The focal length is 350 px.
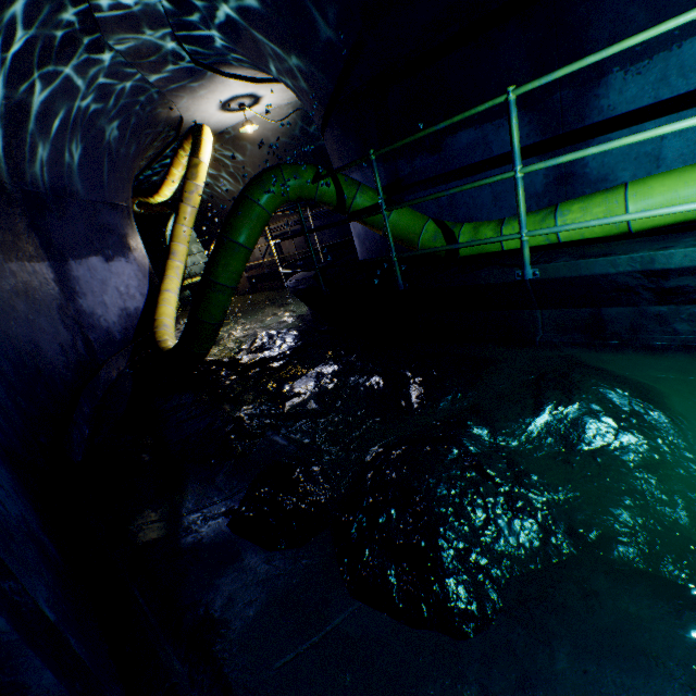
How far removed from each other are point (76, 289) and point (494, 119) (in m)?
6.10

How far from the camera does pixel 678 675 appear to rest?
3.57ft

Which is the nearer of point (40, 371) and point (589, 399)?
point (589, 399)

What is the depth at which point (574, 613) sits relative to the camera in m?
1.31

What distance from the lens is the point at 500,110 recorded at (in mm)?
3627

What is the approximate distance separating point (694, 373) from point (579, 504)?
1.55 metres

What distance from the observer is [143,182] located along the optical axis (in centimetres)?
1190

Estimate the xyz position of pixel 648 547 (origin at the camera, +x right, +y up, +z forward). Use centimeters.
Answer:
(131, -87, 151)

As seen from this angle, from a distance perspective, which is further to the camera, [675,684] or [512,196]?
[512,196]

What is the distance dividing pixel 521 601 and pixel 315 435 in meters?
1.88

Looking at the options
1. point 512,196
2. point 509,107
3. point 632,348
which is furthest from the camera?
point 512,196

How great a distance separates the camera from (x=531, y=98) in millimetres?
3428

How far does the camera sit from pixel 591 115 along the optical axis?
3211mm

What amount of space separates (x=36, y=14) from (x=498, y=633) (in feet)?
21.9

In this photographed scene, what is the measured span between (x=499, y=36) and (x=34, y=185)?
6.09m

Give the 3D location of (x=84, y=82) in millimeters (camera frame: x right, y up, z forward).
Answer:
(-3899, 3931, 5145)

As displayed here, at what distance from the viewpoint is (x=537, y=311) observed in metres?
3.14

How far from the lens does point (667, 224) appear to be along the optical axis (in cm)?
272

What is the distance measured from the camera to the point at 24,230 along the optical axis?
14.5 ft

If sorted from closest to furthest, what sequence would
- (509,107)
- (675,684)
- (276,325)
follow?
(675,684) → (509,107) → (276,325)

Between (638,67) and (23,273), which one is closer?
(638,67)

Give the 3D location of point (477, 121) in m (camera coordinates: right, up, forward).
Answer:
(1.42, 2.48, 3.80)

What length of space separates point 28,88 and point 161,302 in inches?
139
